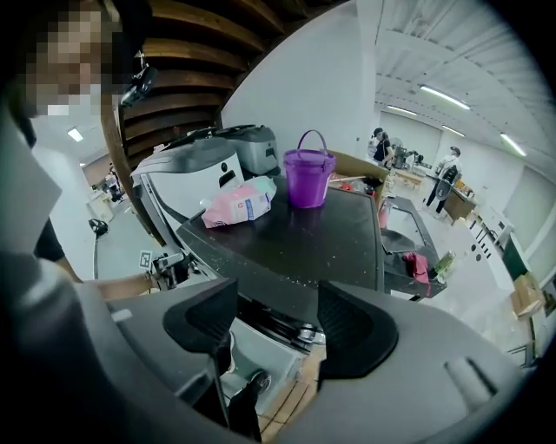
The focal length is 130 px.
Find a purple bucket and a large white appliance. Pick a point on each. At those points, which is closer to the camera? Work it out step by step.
Purple bucket: pixel (309, 168), depth ≈ 34.5 cm
Large white appliance: pixel (172, 180), depth ≈ 48.5 cm
Comparison: 34.5 < 48.5
Closer: purple bucket
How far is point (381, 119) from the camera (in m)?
3.613
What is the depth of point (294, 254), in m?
0.300
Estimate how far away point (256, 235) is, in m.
0.353
